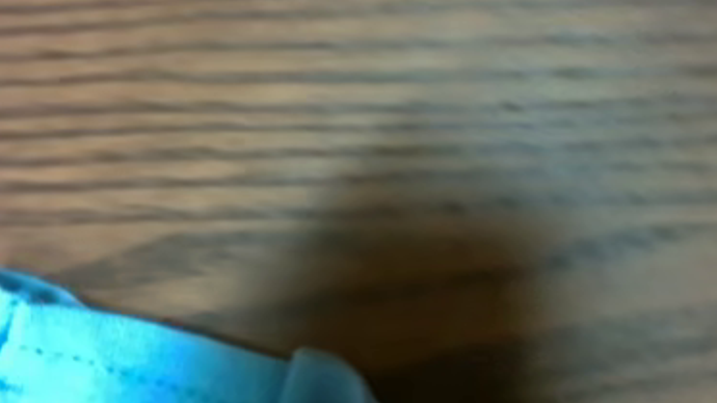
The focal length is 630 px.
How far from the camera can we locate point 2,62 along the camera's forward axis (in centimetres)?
11.4

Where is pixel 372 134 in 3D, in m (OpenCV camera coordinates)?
(0.003, -0.011, 0.103)

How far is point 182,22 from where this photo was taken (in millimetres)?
110

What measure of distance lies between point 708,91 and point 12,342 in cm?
11.9

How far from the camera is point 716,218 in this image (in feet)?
0.308

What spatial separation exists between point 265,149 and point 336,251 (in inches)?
0.81

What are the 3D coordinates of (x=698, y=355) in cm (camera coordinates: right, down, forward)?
(5.4, 2.4, 9.2)

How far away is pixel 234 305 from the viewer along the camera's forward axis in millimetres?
104

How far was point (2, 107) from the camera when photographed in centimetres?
11.3

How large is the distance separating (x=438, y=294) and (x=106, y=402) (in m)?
0.055

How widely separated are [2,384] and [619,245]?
10.1cm

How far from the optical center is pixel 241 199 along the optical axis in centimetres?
10.6

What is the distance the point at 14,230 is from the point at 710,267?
114mm

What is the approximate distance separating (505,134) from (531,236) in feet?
0.056

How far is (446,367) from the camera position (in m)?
0.098

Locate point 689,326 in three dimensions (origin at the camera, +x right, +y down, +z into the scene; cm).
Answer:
(5.2, 2.0, 9.3)

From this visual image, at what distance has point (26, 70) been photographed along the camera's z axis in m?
0.113

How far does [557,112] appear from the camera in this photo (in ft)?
0.325
